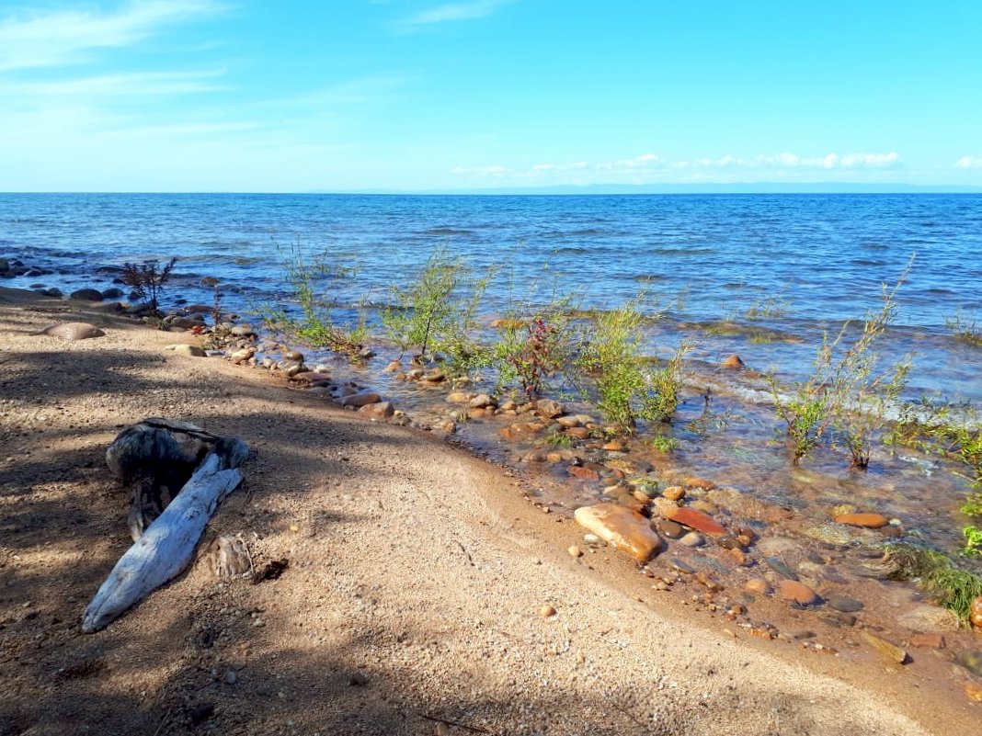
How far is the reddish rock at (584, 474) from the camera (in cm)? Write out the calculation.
Endpoints: (568, 469), (600, 476)
Actual span ≈ 29.6 cm
Span in pixels = √((600 − 568)² + (476 − 469)²) = 33 px
Focal length ≈ 630 px
Depth = focal length × actual span ÷ span in pixels = 630 × 29.6 ÷ 33 = 565.1 cm
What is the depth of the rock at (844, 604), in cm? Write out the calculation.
Endpoints: (825, 599), (862, 609)
Actual span ≈ 24.3 cm
Span in pixels = √((862 − 825)² + (609 − 599)²) = 38 px
Depth = focal length × actual span ÷ span in pixels = 630 × 24.3 ÷ 38 = 402.9 cm
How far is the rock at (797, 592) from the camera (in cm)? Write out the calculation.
Endpoints: (778, 587), (820, 599)
Actual span ≈ 28.6 cm
Span in pixels = √((820 − 778)² + (599 − 587)²) = 44 px
Depth = focal length × actual span ÷ span in pixels = 630 × 28.6 ÷ 44 = 409.5 cm
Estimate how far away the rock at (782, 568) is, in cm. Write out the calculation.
Endpoints: (767, 557), (795, 580)
Actual span ≈ 25.5 cm
Span in pixels = √((795 − 767)² + (580 − 557)²) = 36 px
Depth = focal length × actual span ÷ span in pixels = 630 × 25.5 ÷ 36 = 446.2 cm
